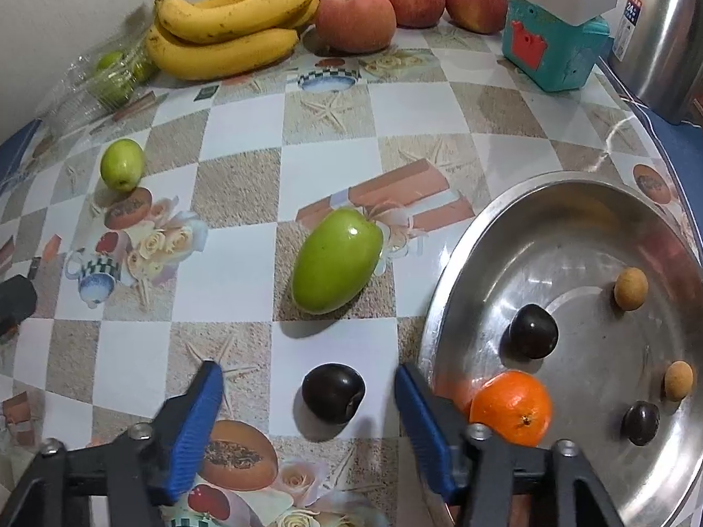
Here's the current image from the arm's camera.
After a horizontal flip of the picture, which one should I tell a viewer is the rightmost, the green mango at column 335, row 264 or the orange at column 514, row 404?
The green mango
If a robot asked for the leftmost of the green mango and the orange at column 514, row 404 picked the green mango, did it make a mistake?
No
Splitting the photo down the middle, which half would be wrong to throw away if the part of the steel bowl at column 552, row 244 is needed, right or left?
Right
